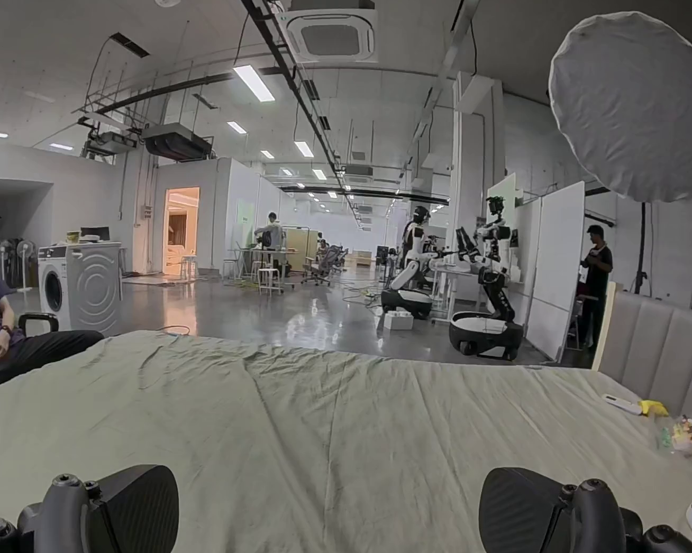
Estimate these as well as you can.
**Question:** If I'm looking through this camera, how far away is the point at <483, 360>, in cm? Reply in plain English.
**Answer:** The distance between the lens and the point at <483, 360> is 251.5 centimeters.

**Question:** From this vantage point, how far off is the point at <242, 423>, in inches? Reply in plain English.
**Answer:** The camera sees the point at <242, 423> at a depth of 20.2 inches.

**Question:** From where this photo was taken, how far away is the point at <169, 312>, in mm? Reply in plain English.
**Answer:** Relative to the camera, the point at <169, 312> sits at a depth of 3548 millimeters.

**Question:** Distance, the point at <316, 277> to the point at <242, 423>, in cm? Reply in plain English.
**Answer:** The segment joining the point at <316, 277> and the point at <242, 423> has a length of 621.5 centimeters.

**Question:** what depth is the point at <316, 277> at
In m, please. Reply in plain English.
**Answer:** The camera sees the point at <316, 277> at a depth of 6.706 meters.

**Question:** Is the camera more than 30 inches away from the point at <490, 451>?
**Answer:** No

